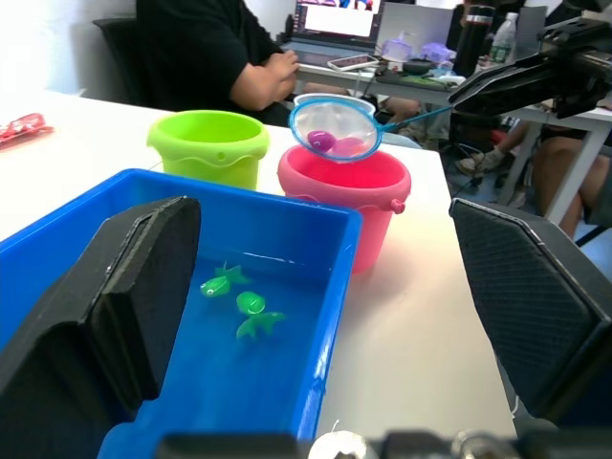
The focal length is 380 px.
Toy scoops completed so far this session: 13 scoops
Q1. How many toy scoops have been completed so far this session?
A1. 13 scoops have been completed so far this session.

Q2. Compare the depth of the spot at pixel <436, 72> and the seated person near <221, 53>. Which is farther?
A2. The spot at pixel <436, 72>.

Q3. Find the depth of the spot at pixel <56, 221>.
A3. 238 mm.

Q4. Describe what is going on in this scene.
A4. A robot workspace is set up on a white table with a blue bin, plastic buckets and small toys. A dark gripper on the right holds a net over one of the buckets. Behind the table, people sit near desks with a laptop and other items.

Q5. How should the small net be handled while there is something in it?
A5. Grip it by the handle and keep the hoop steady so nothing spills out before it is over the bucket.

Q6. Is the spot at pixel <565, 199> or is the spot at pixel <529, 346> the farther one from the camera?
A6. The spot at pixel <565, 199>.

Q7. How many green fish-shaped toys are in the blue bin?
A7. Two

Q8. Has the spot at pixel <461, 213> got more than 50 mm of space between it and the camera?
A8. Yep.

